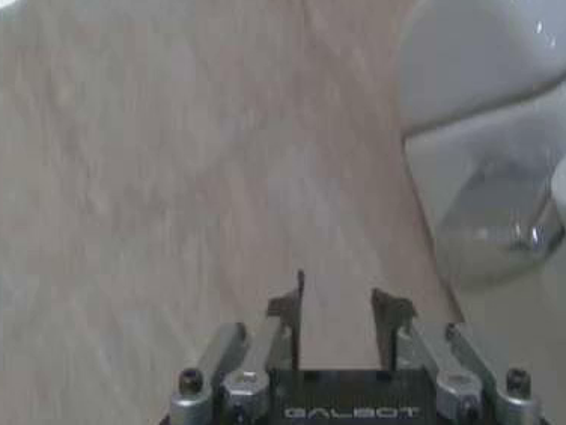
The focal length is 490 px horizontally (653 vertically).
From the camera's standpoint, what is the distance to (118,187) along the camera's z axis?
13.83 inches

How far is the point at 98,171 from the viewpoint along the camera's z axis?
34.7 centimetres

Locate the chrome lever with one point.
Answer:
(505, 228)

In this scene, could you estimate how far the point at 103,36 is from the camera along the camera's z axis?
0.347 meters

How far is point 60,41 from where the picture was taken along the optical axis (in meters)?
0.341

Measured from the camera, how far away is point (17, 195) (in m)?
0.336

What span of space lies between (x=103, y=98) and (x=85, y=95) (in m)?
0.012

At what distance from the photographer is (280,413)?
12.6cm

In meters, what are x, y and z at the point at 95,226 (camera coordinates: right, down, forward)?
(-0.127, 0.007, 0.346)

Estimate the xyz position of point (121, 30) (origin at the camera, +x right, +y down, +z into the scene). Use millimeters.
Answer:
(-115, -97, 351)

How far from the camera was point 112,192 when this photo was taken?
1.148 feet

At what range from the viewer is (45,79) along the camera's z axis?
0.340 m

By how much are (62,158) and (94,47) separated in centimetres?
6.1
